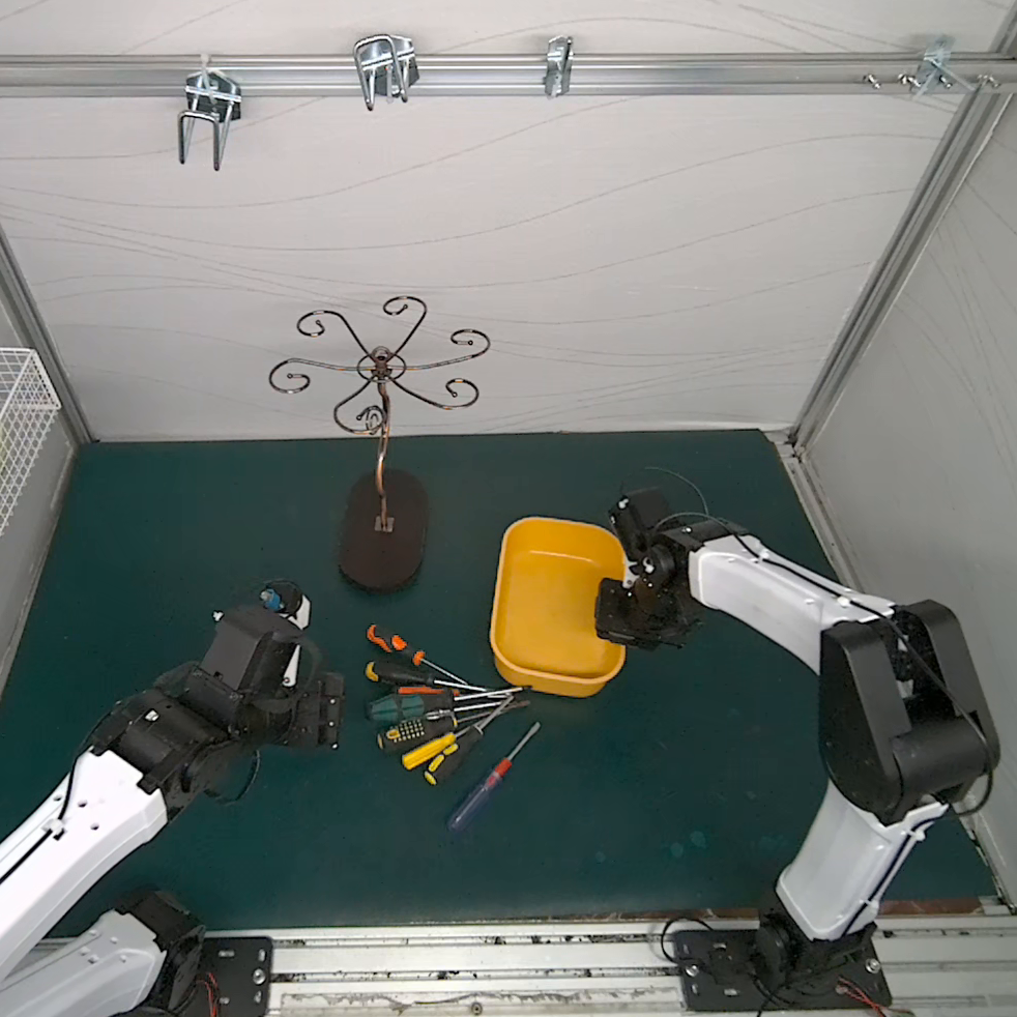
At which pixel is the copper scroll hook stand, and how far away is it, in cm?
(365, 409), 79.8 cm
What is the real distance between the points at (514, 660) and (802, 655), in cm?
39.2
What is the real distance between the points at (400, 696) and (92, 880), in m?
0.46
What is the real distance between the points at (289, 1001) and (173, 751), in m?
0.38
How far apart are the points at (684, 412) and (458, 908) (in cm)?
82.7
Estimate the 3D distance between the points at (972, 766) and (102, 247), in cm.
105.8
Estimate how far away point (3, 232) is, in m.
0.98
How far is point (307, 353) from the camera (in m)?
0.89
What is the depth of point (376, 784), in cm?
87.9
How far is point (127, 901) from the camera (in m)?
0.66
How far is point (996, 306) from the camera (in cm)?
86.4
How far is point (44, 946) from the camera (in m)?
0.47
